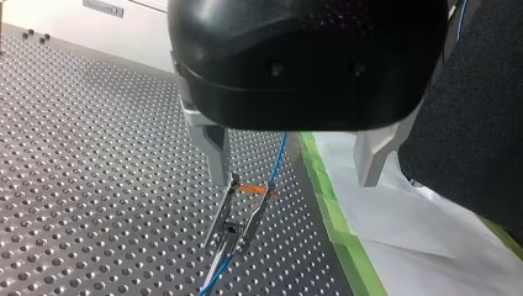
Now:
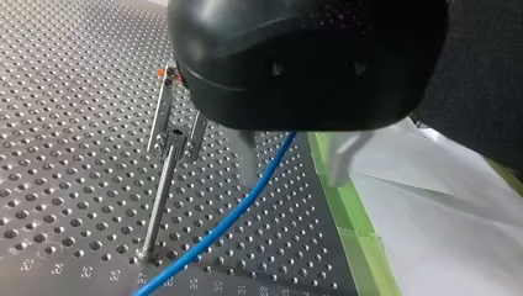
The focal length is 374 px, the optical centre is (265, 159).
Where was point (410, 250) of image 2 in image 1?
out of view
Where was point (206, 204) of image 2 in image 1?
[234, 280]
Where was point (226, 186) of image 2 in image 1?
[250, 260]
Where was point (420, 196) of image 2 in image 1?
[427, 261]
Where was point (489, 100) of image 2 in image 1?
[480, 162]
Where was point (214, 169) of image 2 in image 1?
hidden
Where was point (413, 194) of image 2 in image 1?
[421, 259]
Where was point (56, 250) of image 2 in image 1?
out of view
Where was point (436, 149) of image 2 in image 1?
[432, 209]
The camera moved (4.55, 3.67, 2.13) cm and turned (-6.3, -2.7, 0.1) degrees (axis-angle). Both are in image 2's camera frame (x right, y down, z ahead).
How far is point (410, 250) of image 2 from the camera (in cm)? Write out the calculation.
Match in image 1: out of view, so can't triangulate
Estimated depth: about 42.8 cm
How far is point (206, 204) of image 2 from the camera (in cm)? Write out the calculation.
Match in image 1: (234, 280)
Lens distortion: small
Without the rotation = (234, 280) rotated by (6.3, 2.7, -0.1) degrees = (253, 236)
Shift in x = 253 - 206 = 47 px
Pixels from centre = 253 - 265 = -12 px
Depth = (focal length * move right - pixels from centre * move ahead) / shift = (374 * 4.55 - (-12) * 2.13) / 47 = (1701.7 - (-25.56)) / 47 = 1727.26 / 47 = 36.8 cm
